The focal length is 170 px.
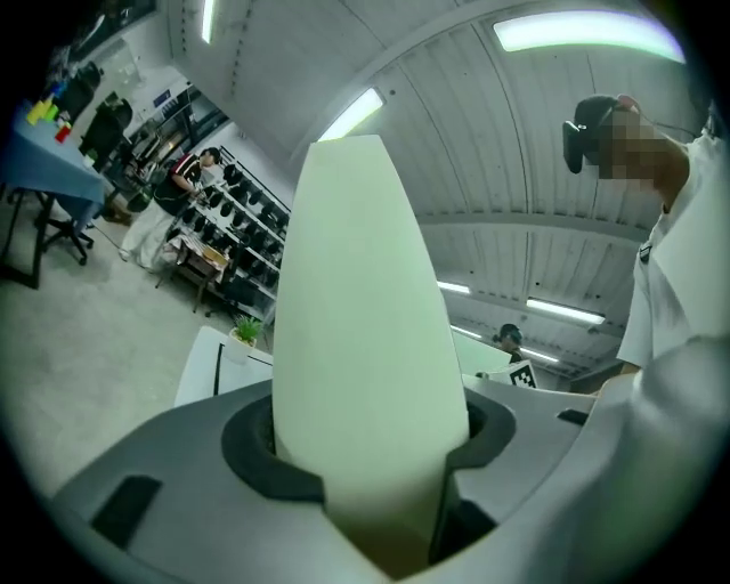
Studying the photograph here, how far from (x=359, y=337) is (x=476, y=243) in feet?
9.549

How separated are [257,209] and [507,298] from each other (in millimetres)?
4888

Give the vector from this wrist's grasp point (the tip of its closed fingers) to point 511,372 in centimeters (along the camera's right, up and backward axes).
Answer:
(21.7, -8.1, -9.5)

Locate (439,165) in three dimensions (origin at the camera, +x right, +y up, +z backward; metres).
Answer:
(0.834, 1.397, -1.662)

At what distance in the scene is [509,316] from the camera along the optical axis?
335.0 cm

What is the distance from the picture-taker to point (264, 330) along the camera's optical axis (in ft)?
8.750

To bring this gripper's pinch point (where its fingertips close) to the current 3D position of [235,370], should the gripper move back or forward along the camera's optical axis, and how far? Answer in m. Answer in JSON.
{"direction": "forward", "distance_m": 0.138}

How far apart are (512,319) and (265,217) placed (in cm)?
557.2

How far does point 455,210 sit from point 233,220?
3173 millimetres

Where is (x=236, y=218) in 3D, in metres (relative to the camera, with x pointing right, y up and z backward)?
(-1.918, 1.004, -2.071)

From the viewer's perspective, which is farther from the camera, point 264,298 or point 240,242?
point 264,298

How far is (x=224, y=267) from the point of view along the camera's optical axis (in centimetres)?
163.5

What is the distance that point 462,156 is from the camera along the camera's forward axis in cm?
140.8

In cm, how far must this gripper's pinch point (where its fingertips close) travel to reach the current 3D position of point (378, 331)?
6.0

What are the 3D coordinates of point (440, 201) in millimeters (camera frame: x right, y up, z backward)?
(1001, 1167, -2103)

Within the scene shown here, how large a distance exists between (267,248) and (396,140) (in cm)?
240.8

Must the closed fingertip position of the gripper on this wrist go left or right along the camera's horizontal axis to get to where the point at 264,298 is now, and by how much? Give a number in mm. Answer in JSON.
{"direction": "left", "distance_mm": 2212}

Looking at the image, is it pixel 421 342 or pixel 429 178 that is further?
pixel 429 178

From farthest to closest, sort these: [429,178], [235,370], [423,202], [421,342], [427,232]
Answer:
[427,232]
[423,202]
[429,178]
[235,370]
[421,342]

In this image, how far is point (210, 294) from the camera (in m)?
2.077

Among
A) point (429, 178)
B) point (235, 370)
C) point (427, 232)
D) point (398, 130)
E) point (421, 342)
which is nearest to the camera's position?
point (421, 342)

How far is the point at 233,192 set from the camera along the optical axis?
201.8cm

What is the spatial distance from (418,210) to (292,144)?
8.340ft

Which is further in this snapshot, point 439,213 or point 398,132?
point 439,213

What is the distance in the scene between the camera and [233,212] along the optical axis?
208.1cm

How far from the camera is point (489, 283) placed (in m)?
2.900

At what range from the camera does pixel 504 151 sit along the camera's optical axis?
3.570 ft
